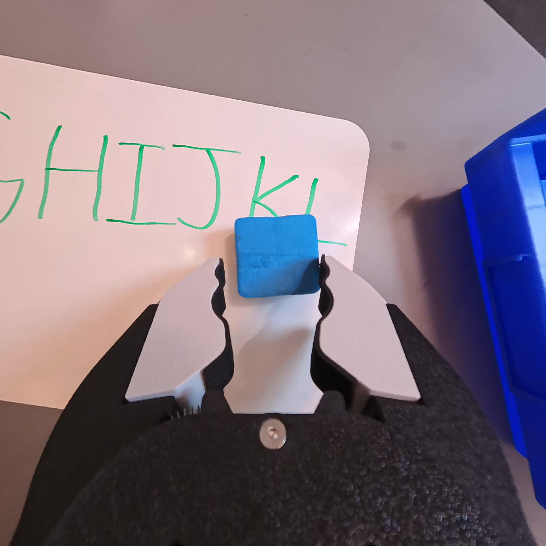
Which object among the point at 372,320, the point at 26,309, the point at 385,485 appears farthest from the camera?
the point at 26,309

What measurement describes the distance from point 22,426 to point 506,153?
1.073 ft

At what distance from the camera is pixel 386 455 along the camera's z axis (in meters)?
0.046

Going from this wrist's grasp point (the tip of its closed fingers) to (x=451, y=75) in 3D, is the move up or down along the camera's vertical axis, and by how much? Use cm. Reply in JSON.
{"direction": "up", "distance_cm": 14.3}

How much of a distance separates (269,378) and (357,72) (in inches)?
9.18

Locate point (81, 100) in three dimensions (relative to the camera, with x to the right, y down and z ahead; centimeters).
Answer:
(-13.7, -12.4, 16.4)

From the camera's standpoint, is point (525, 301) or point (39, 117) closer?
point (525, 301)

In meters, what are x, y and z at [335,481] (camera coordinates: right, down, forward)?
(0.012, 0.039, 0.043)

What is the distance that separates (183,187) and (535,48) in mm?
293

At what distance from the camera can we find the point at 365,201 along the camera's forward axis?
166 millimetres

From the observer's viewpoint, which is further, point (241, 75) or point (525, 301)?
point (241, 75)

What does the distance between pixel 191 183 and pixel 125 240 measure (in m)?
0.060

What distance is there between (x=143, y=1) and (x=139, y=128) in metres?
0.100

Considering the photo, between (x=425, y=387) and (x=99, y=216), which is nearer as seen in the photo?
(x=425, y=387)

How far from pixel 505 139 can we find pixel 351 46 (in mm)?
132

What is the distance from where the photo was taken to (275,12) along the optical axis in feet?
0.573

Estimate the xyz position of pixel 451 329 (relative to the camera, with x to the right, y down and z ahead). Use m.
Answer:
(0.126, 0.040, 0.162)

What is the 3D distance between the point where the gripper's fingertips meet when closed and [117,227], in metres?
0.111

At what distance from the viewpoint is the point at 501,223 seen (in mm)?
126

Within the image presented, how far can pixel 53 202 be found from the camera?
158mm

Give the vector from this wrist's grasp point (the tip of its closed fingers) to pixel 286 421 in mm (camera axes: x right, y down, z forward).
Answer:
(3, 42, -93)

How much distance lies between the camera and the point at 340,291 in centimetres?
9.8

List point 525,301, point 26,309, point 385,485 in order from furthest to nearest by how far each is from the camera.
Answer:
point 26,309
point 525,301
point 385,485

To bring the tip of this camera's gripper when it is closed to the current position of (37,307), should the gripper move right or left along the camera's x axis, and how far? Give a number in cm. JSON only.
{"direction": "left", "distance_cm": 15.6}

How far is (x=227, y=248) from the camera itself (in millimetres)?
160

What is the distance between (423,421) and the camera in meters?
0.055

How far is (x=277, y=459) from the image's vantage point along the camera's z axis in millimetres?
46
